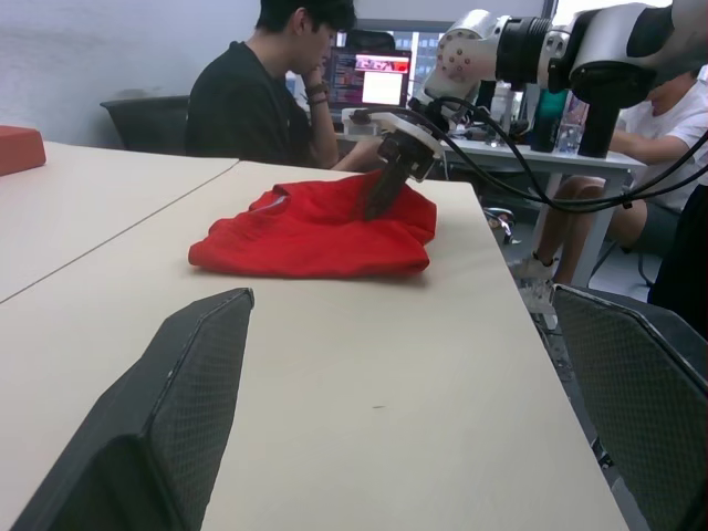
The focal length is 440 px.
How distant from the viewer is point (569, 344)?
93 millimetres

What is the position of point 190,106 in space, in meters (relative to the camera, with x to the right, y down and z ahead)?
(-0.340, -0.337, 0.933)

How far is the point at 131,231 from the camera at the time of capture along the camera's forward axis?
17.58 inches

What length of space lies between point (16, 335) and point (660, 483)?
335 mm

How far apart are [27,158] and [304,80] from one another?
58.8cm

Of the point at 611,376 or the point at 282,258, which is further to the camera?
the point at 282,258

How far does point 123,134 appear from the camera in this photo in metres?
0.99

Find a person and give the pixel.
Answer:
(261, 93)

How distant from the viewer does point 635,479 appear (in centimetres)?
7.2

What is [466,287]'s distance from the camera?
38.4 centimetres

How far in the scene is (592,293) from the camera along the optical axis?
87 millimetres

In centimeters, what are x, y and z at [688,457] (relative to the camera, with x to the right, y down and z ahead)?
(5.0, 2.8, 6.1)

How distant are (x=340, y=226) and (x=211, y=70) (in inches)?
25.31

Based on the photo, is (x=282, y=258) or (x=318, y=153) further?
(x=318, y=153)

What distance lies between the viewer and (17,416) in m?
0.21

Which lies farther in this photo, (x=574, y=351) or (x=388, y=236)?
(x=388, y=236)

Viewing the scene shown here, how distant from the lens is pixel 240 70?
2.980ft

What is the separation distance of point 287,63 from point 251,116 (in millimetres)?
158
